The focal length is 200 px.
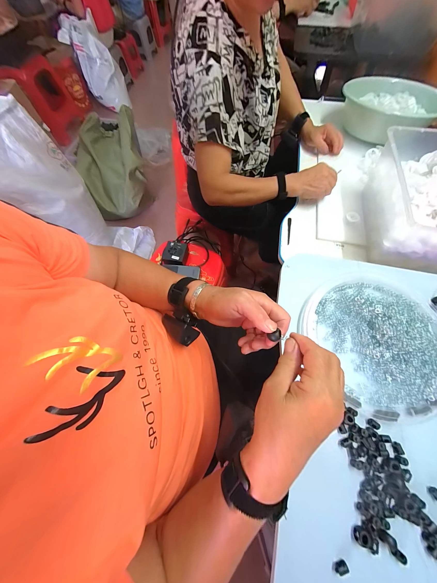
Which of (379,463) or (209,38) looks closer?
(379,463)

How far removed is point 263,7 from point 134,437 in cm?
76.3

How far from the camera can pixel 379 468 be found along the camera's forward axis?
0.907ft

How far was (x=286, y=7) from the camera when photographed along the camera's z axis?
857mm

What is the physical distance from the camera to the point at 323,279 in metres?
0.382

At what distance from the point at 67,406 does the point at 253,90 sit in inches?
26.43

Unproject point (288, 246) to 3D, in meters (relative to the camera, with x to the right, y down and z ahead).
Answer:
(0.178, -0.113, 0.513)

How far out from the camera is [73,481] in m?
0.148

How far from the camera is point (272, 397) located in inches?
7.81

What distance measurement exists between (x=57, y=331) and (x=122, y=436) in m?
0.110

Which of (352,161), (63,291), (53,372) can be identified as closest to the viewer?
(53,372)

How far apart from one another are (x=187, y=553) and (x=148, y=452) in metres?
0.114

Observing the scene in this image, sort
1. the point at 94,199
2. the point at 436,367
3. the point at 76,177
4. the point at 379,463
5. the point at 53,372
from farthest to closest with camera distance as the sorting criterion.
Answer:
the point at 94,199
the point at 76,177
the point at 436,367
the point at 379,463
the point at 53,372

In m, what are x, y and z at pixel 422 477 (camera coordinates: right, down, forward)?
(0.278, 0.253, 0.276)

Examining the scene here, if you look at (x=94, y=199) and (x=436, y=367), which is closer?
(x=436, y=367)

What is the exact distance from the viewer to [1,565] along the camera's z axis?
0.114 meters

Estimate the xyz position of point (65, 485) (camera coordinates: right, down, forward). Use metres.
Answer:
(-0.109, 0.137, 0.144)

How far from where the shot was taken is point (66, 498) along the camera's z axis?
5.59 inches

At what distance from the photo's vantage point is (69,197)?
1.033m

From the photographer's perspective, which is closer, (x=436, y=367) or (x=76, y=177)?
(x=436, y=367)

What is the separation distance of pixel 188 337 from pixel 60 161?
123.7 cm

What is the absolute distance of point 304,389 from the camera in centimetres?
18.6

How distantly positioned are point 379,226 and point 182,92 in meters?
0.547
